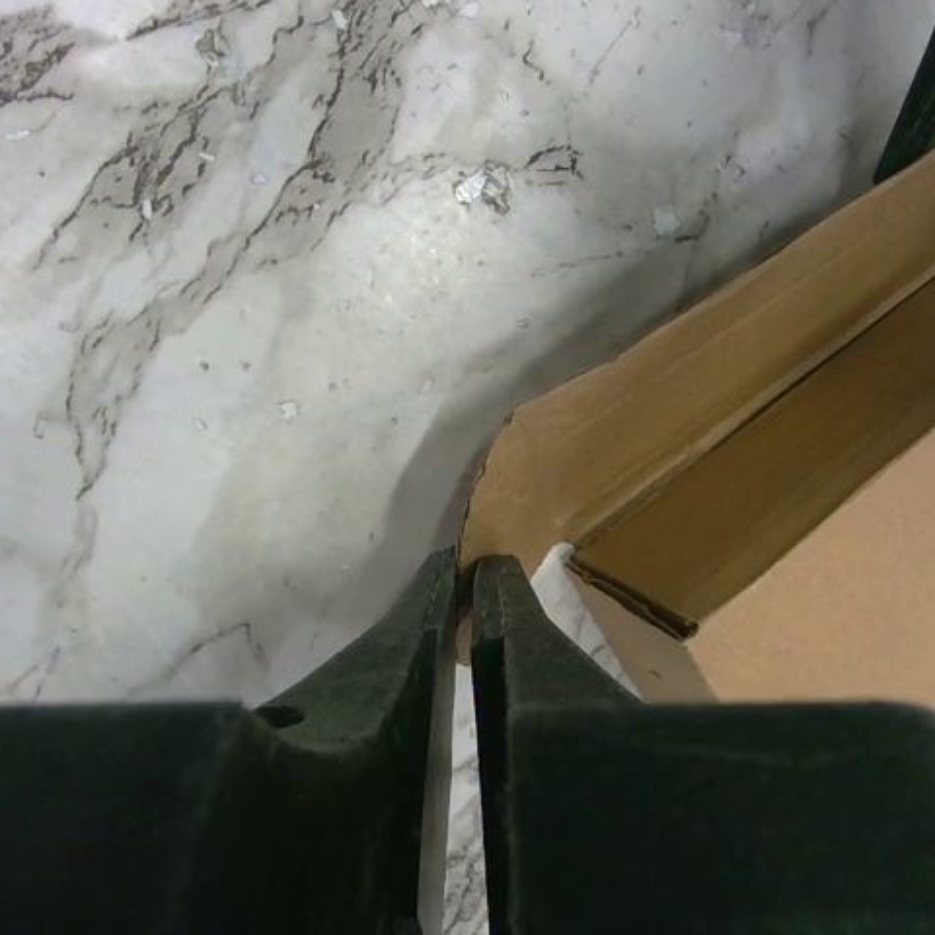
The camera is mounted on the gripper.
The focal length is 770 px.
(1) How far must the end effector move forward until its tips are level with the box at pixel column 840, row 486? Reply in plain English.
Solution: Close to 0.6 cm.
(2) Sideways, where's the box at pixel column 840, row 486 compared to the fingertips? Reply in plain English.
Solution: Best guess: 6.9 cm to the right.
